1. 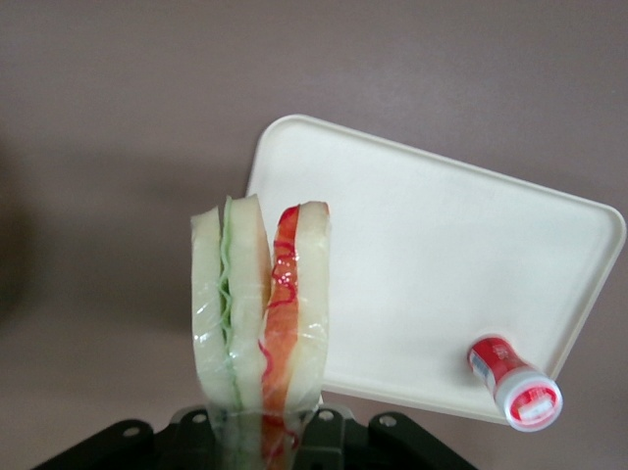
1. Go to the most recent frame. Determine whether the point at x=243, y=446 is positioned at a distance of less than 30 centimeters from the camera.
yes
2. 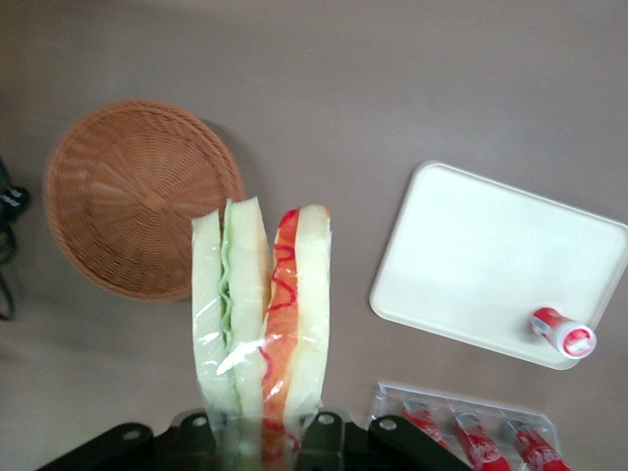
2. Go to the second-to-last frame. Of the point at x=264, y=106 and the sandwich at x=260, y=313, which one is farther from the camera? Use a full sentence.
Checking the sandwich at x=260, y=313 against the point at x=264, y=106, the farther from the camera turns out to be the point at x=264, y=106.
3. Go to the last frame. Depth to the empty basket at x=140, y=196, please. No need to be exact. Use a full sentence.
Judging by eye, the empty basket at x=140, y=196 is 58 centimeters from the camera.
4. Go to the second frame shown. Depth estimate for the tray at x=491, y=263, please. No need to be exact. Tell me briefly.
The depth of the tray at x=491, y=263 is 62 centimeters.
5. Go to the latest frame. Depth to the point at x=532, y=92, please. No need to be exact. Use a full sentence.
Measured from the camera, the point at x=532, y=92 is 57 centimeters away.
